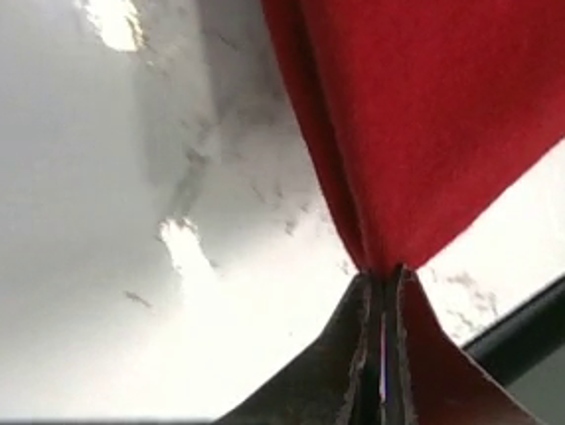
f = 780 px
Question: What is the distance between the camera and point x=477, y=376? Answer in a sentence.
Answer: Its depth is about 93mm.

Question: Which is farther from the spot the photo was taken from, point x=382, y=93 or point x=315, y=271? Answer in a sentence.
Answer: Point x=315, y=271 is deeper.

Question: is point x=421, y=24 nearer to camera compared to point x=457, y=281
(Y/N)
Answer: Y

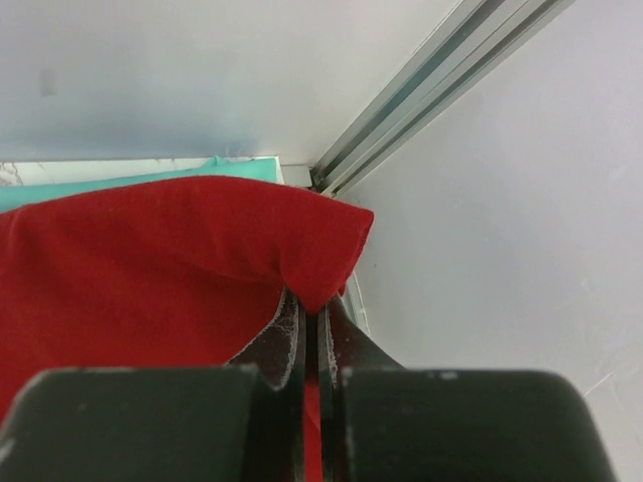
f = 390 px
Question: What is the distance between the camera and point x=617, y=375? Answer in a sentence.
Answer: Its depth is about 189mm.

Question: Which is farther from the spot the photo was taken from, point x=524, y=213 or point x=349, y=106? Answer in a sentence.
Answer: Point x=349, y=106 is deeper.

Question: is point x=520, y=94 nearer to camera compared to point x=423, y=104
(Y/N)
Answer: Y

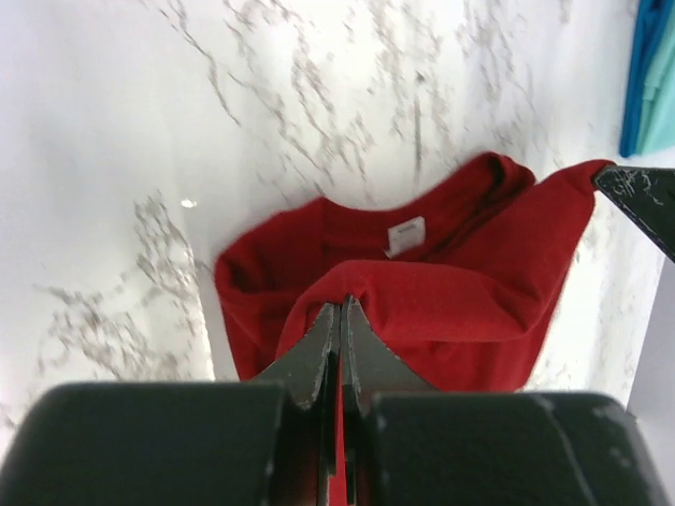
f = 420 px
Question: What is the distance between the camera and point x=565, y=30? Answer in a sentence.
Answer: Its depth is about 310mm.

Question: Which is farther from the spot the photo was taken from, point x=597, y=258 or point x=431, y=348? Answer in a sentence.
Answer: Point x=597, y=258 is deeper.

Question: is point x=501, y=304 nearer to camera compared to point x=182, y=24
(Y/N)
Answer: N

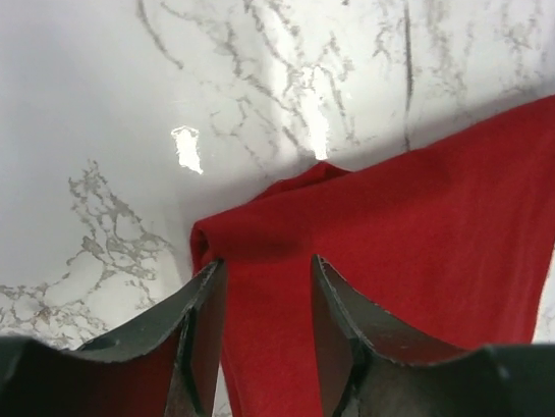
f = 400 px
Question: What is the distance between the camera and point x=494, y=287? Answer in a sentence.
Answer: Its depth is about 255mm.

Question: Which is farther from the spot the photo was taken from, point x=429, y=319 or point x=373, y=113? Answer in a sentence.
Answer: Point x=429, y=319 is deeper.

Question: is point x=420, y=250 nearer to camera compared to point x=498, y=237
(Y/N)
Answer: Y

